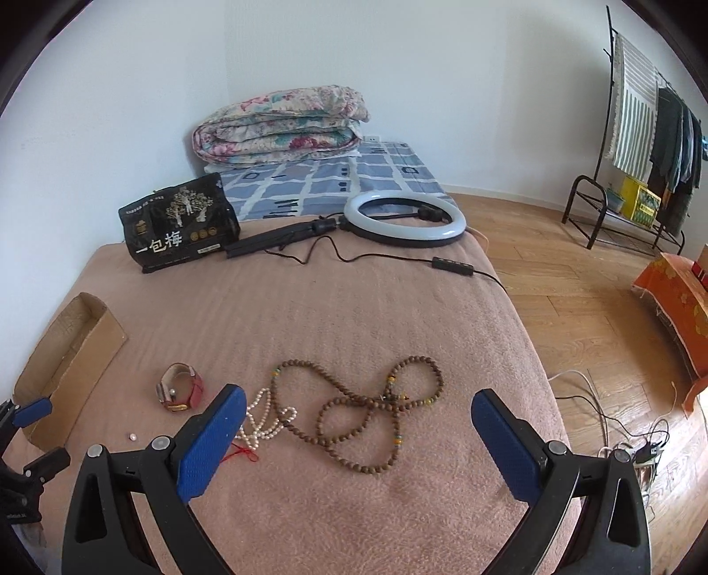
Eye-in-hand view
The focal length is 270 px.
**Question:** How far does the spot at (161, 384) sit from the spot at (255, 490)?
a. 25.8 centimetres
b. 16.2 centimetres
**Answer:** b

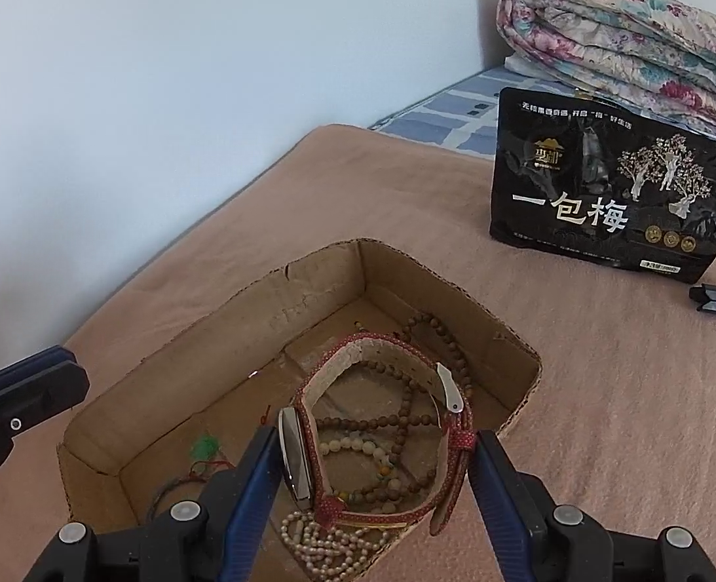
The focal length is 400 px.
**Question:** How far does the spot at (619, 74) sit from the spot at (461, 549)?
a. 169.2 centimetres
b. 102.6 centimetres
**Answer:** b

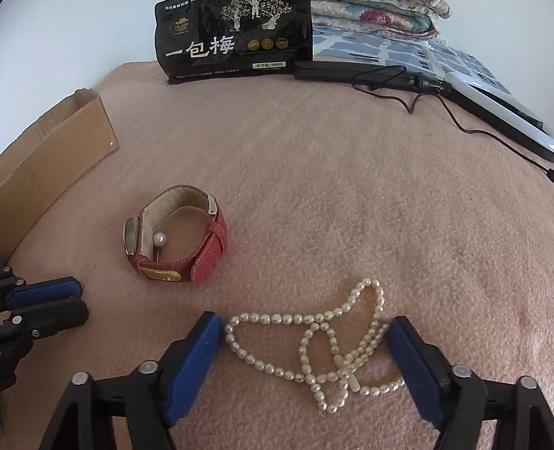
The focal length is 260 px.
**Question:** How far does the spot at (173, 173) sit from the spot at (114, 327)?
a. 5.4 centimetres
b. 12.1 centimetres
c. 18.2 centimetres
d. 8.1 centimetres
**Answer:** b

